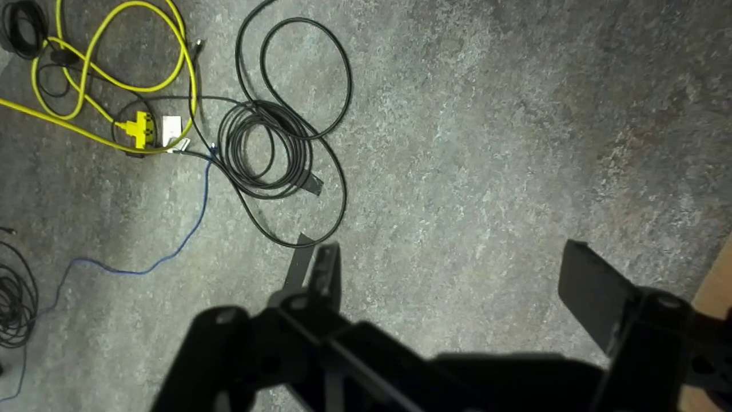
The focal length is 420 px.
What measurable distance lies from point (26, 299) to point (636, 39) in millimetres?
1959

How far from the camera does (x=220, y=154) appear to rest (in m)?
1.099

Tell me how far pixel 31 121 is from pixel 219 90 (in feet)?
2.427

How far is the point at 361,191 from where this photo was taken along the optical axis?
97.5 cm

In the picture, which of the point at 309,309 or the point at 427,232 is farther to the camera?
the point at 427,232

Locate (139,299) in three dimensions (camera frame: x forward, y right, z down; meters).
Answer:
(1.301, -0.706, 0.287)

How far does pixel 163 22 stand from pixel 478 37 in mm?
805

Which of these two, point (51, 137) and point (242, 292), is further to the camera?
point (51, 137)

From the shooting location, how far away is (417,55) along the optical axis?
0.880m

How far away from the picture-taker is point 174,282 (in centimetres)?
123.6

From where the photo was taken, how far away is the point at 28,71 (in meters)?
1.294

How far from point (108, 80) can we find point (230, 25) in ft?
1.398

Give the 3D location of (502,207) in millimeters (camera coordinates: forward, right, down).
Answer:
(868, 278, 1)

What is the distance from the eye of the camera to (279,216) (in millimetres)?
1068

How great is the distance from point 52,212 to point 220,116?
754 mm

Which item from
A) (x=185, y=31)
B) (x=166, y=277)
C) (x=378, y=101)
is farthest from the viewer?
(x=166, y=277)

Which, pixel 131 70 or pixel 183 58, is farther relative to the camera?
pixel 131 70

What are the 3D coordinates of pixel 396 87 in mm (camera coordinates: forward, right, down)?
(907, 61, -257)

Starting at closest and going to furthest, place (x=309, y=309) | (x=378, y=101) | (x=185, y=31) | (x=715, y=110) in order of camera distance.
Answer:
1. (x=309, y=309)
2. (x=715, y=110)
3. (x=378, y=101)
4. (x=185, y=31)

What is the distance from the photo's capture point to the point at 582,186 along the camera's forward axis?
31.80 inches

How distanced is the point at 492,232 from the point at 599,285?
0.773 meters

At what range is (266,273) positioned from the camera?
111.2 centimetres

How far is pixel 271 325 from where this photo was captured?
0.114 metres
